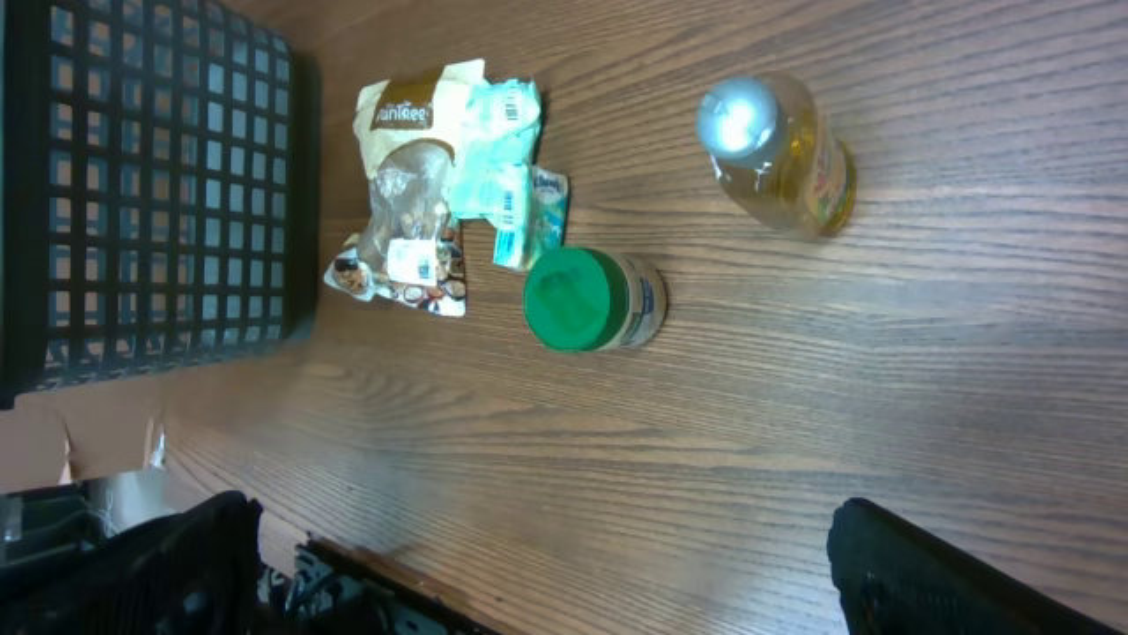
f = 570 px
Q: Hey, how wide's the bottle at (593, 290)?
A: 6.1cm
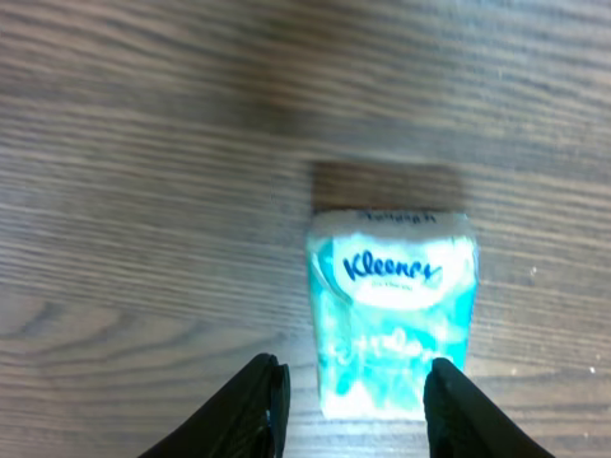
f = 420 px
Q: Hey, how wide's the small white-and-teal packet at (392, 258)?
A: 5.0cm
